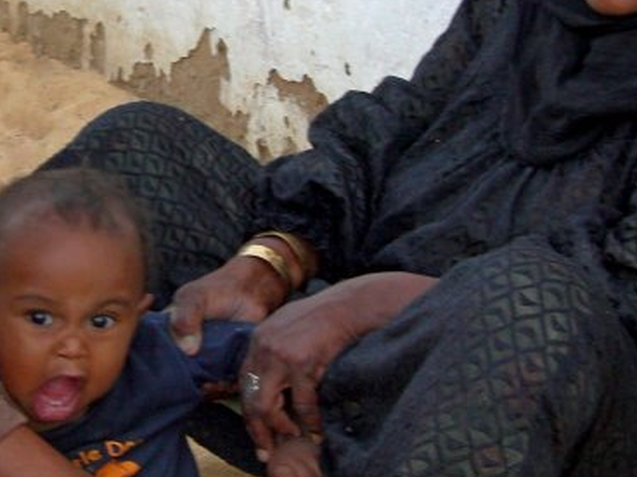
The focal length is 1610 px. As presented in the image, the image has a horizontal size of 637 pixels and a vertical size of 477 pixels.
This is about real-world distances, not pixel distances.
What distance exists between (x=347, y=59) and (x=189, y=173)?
117 cm

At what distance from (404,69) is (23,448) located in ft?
6.09

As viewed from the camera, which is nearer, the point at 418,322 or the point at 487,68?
the point at 418,322

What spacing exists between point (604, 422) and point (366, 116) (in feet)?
3.67

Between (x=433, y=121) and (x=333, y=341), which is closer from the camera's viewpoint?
(x=333, y=341)

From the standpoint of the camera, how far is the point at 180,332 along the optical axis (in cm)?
282

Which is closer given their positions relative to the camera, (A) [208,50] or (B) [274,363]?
(B) [274,363]

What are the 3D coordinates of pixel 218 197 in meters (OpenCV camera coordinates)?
(-0.20, -0.08, 3.16)

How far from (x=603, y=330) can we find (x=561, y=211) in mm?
558

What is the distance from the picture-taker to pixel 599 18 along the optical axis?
2.82 meters

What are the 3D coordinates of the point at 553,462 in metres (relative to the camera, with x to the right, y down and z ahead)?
(0.31, 0.30, 2.20)

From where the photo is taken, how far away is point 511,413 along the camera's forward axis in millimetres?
2172

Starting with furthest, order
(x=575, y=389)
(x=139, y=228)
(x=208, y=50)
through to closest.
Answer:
(x=208, y=50), (x=139, y=228), (x=575, y=389)

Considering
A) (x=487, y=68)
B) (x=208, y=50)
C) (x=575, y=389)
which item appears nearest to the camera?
(x=575, y=389)

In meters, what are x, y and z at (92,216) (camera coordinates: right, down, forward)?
(-0.36, -0.03, 2.55)

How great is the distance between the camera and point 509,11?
3.11 m

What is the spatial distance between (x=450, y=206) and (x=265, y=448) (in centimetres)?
60

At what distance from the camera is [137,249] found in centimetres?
258

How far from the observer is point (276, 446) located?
2.71m

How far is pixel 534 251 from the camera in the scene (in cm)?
229

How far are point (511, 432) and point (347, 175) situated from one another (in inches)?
42.4

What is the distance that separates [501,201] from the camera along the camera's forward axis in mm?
2886

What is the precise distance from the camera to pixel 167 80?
5.11 meters
